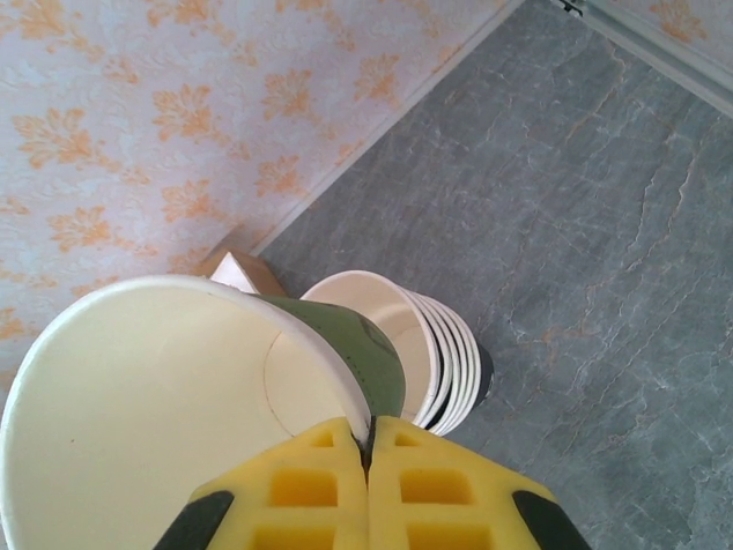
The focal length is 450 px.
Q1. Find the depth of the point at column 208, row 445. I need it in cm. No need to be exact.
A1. 14 cm

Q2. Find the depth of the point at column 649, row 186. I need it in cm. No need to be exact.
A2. 35 cm

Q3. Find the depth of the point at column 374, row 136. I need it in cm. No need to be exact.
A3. 48 cm

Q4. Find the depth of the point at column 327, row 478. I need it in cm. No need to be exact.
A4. 7 cm

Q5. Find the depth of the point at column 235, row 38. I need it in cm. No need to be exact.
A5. 35 cm

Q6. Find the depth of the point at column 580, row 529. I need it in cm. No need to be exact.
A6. 32 cm

